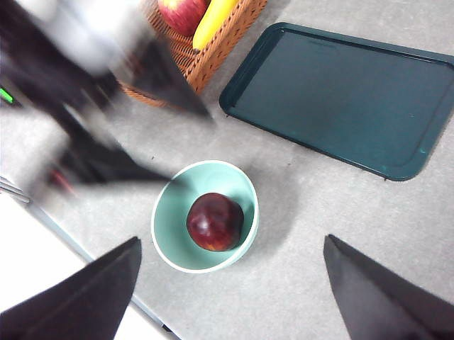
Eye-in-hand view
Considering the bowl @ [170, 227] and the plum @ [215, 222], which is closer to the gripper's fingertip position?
The plum
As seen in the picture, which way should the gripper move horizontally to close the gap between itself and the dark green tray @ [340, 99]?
Right
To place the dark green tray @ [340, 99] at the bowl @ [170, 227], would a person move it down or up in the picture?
Down
